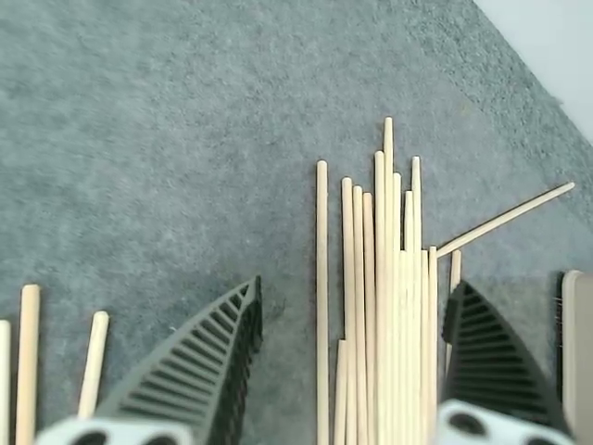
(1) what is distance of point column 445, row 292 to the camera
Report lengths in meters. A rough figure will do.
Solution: ~0.27 meters
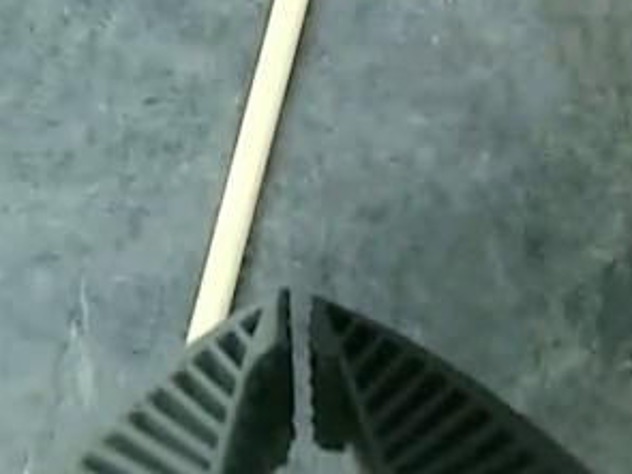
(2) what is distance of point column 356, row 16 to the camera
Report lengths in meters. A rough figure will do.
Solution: ~0.17 meters
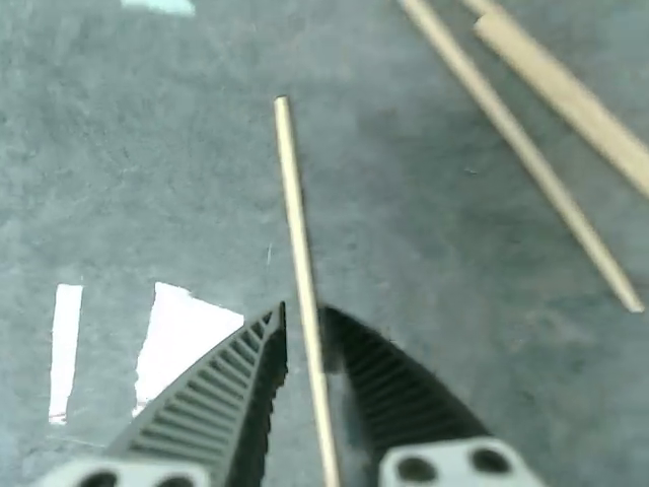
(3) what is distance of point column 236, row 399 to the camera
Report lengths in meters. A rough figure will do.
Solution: ~0.09 meters
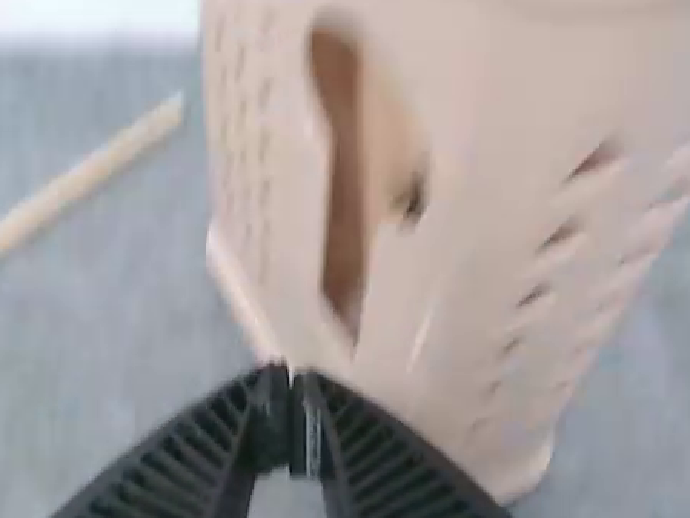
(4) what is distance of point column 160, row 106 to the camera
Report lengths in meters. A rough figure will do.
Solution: ~0.33 meters
